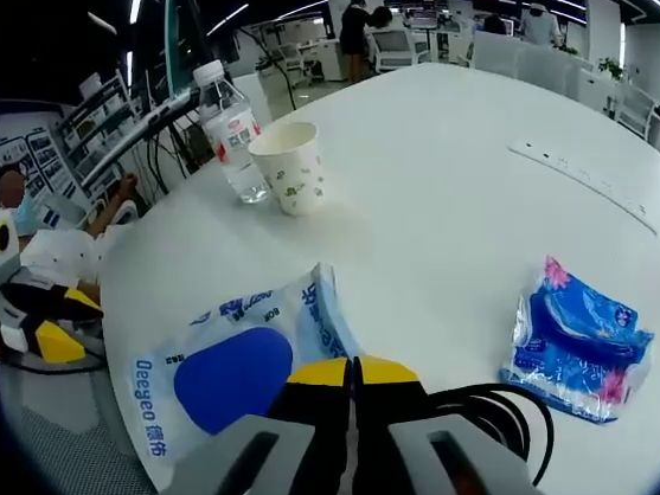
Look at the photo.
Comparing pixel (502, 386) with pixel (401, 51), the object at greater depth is pixel (401, 51).
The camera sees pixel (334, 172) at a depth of 11.8in.
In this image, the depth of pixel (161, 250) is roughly 11.3in.
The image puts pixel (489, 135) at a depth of 11.6in.
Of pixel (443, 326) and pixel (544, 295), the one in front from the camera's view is pixel (544, 295).
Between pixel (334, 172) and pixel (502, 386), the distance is 11.0in.
